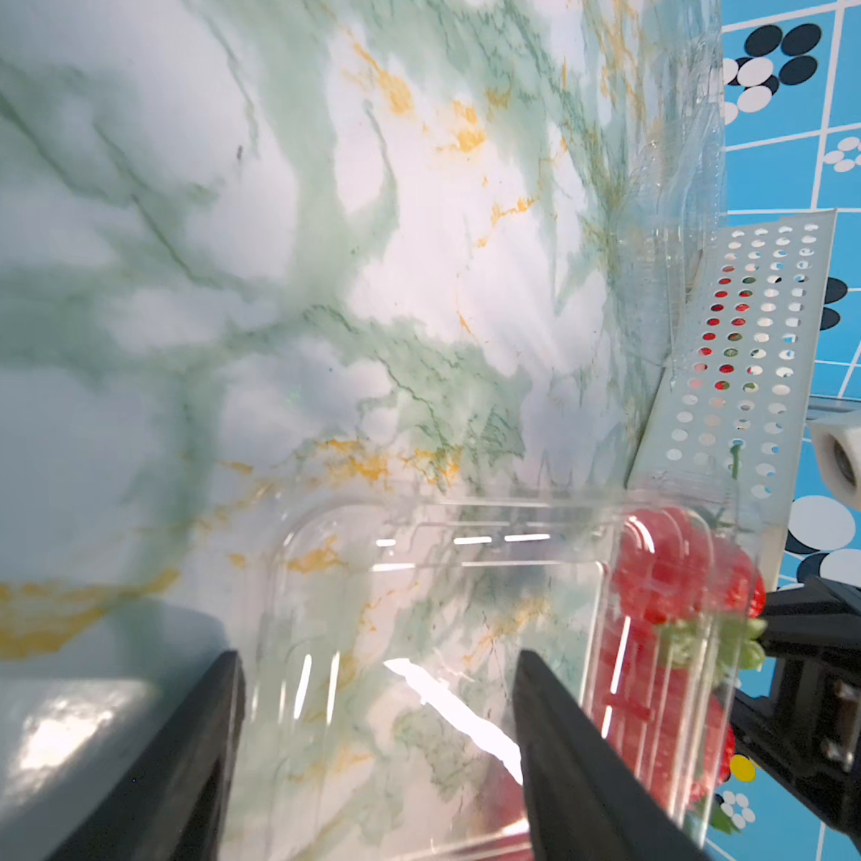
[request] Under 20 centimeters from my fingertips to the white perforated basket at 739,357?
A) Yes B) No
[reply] B
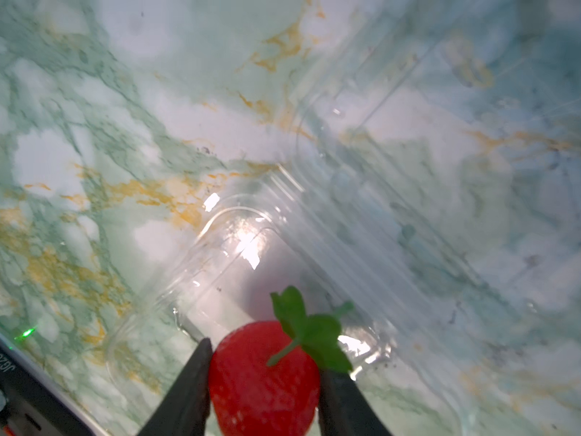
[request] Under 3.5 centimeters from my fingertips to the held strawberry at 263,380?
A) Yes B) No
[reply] A
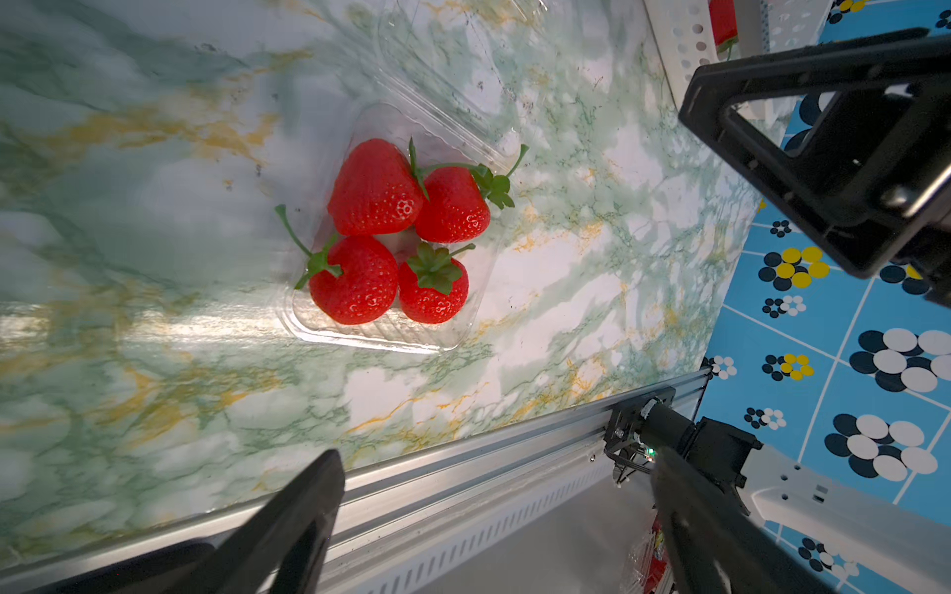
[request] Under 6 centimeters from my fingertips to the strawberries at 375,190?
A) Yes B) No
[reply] B
